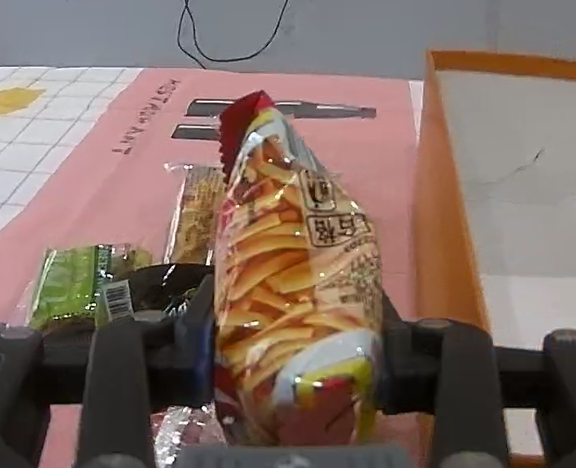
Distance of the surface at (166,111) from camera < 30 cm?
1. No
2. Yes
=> 1
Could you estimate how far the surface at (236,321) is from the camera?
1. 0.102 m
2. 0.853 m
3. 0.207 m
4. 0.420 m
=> 1
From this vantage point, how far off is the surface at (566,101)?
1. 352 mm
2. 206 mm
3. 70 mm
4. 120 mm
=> 1
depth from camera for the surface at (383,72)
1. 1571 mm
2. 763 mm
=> 1
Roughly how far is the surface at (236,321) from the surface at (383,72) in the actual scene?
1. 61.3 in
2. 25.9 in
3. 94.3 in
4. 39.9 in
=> 1
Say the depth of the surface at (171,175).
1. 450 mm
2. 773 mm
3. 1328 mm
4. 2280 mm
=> 1
